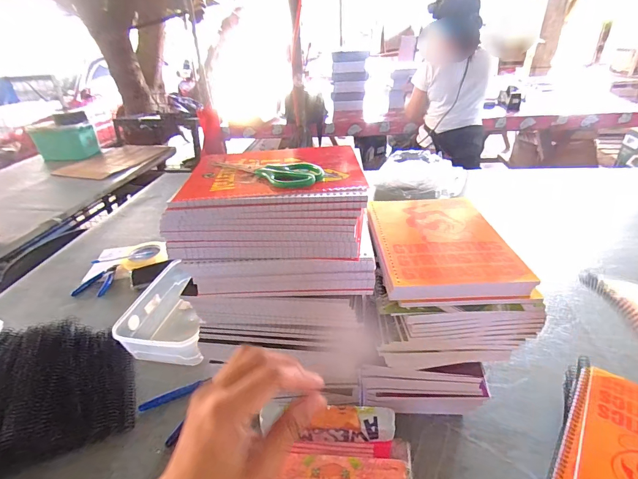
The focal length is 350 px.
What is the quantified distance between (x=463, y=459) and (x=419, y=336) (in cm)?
20.3

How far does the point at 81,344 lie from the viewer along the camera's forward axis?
632 millimetres

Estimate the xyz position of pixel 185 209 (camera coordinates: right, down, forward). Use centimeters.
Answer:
(-13.2, -2.9, 34.8)

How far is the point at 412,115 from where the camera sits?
82.81 inches

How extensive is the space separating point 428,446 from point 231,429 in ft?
1.182

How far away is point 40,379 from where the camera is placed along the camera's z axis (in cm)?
57.4

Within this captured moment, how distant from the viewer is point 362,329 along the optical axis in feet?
1.374

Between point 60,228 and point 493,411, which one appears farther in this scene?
point 60,228

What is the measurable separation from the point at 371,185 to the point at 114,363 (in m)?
0.910

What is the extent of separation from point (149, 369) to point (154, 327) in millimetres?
78

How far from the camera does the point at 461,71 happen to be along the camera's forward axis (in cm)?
173.6

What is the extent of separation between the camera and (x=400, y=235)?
0.435m

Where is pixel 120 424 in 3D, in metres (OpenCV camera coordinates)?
(-0.289, 0.269, 0.513)

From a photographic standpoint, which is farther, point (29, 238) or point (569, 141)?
point (569, 141)

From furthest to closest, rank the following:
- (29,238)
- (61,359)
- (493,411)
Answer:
(29,238)
(61,359)
(493,411)

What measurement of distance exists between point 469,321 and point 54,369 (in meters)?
0.657

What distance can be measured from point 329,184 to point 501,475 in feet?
1.351

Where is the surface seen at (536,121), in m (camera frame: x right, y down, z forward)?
(1.312, -0.711, 2.117)

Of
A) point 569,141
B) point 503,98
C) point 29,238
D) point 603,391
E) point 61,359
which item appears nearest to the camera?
point 603,391

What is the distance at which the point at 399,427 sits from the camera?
482 mm

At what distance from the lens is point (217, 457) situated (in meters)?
0.202

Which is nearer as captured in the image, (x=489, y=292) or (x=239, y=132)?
(x=489, y=292)

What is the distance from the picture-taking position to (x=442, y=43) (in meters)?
1.708
